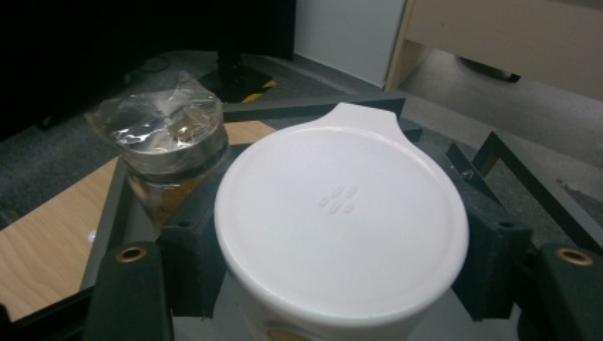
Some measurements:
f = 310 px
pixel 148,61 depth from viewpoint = 64.3 in
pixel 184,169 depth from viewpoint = 6.5 in
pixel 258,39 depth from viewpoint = 59.2 in
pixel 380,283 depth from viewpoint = 2.5 in
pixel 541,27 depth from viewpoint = 42.6 in
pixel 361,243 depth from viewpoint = 2.8 in
